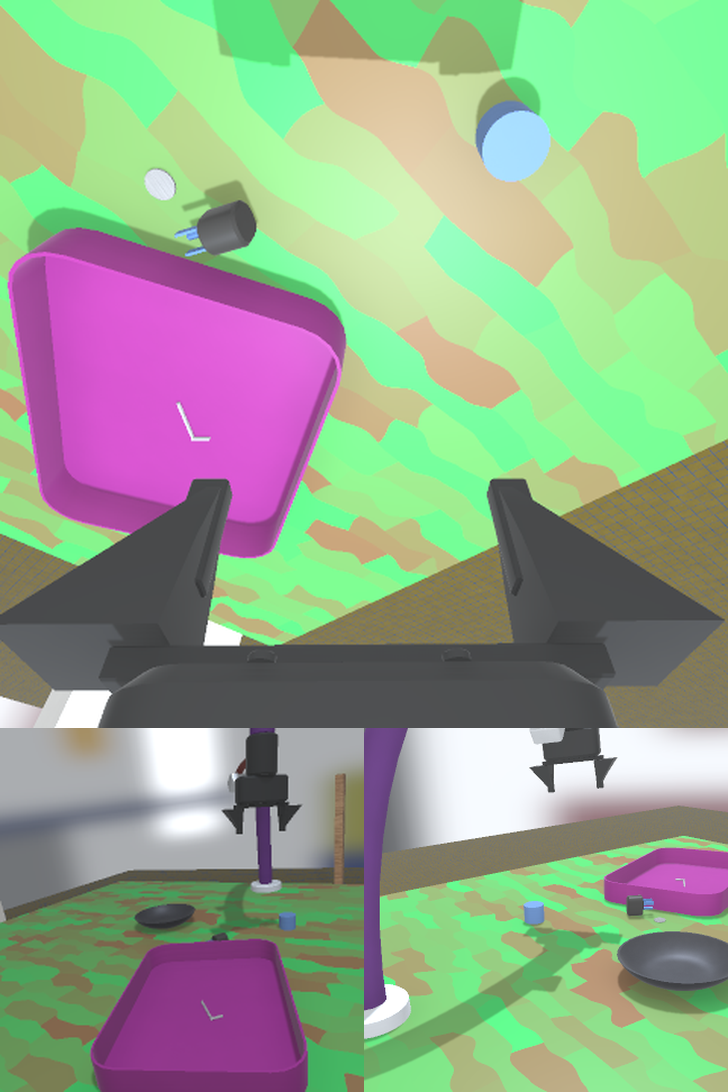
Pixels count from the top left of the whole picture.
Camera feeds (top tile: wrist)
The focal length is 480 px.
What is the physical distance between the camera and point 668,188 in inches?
10.75

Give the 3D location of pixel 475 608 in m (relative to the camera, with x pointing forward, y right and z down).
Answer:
(2.189, 0.514, 1.131)

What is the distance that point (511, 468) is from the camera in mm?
427

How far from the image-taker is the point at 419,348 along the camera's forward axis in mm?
353

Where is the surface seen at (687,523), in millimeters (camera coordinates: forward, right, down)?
(1706, 1169, 573)

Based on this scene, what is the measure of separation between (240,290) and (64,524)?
0.399m

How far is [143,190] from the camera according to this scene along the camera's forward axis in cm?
29.4

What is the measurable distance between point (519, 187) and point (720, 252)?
136mm

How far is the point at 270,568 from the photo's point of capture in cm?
56.1

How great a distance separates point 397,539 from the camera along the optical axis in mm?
507

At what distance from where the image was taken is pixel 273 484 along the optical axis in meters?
0.458

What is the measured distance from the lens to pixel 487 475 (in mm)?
435

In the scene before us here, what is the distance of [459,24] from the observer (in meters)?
0.233

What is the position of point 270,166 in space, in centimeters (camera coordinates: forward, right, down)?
(28.0, -5.5, -11.6)

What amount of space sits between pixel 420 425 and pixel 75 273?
0.920 ft
